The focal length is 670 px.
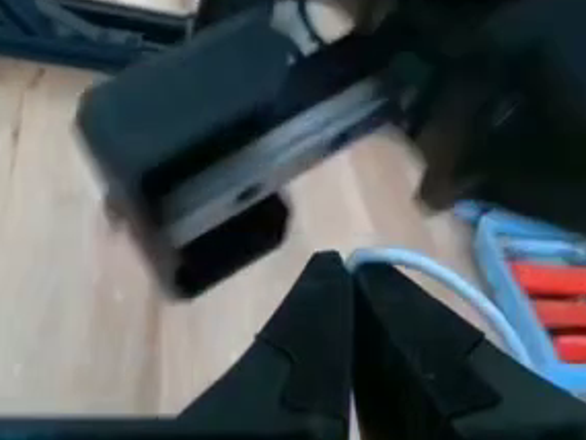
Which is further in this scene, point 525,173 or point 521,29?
point 525,173

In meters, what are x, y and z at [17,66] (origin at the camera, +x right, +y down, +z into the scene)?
(-0.191, -0.106, 0.449)

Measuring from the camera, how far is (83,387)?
30.1cm

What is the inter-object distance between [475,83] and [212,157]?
4.8cm

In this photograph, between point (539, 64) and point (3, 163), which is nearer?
point (539, 64)

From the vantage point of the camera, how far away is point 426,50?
0.388 feet

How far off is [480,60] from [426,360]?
0.06 m

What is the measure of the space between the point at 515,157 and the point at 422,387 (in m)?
0.07

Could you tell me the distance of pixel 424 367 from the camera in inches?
2.70

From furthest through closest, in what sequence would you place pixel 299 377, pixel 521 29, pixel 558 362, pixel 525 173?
pixel 558 362 → pixel 525 173 → pixel 521 29 → pixel 299 377

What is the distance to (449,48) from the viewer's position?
0.376 feet

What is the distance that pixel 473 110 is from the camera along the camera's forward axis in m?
0.12

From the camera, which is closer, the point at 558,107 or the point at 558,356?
the point at 558,107

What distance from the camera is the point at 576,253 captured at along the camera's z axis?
446 mm

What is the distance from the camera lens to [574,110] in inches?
4.35

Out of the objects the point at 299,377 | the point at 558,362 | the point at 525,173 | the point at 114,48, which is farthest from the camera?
the point at 114,48

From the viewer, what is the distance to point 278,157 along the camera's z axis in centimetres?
11.8

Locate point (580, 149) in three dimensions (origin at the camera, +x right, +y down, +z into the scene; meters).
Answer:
(0.051, -0.013, 0.116)

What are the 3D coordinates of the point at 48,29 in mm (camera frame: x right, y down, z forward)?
(-172, -134, 454)

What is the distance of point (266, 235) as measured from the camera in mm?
137

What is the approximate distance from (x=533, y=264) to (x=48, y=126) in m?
0.32

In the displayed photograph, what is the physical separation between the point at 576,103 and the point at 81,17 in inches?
17.89
